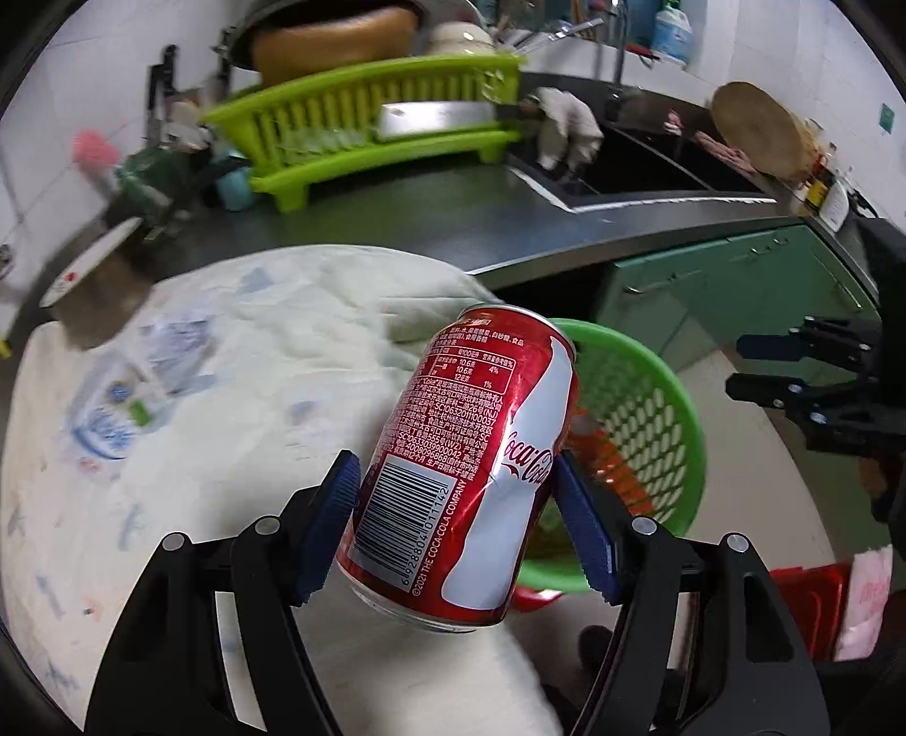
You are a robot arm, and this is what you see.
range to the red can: 3.7 in
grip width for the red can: 2.3 in
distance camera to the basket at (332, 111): 12.1 in
